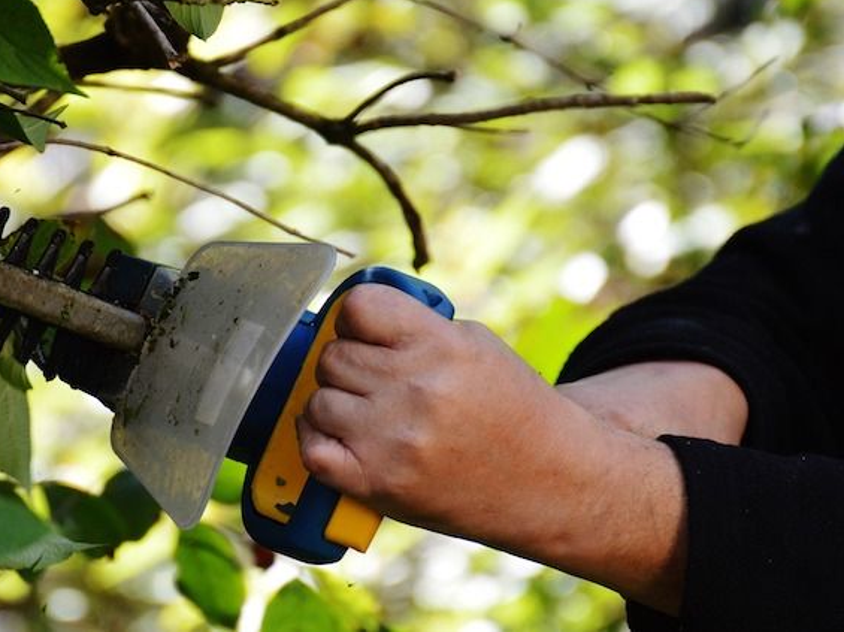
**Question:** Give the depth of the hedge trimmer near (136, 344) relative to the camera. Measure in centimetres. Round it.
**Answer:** 134 cm

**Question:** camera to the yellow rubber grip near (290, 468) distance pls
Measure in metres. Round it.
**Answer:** 1.34 m

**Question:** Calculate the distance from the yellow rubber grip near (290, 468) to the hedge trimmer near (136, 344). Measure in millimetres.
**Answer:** 113 mm

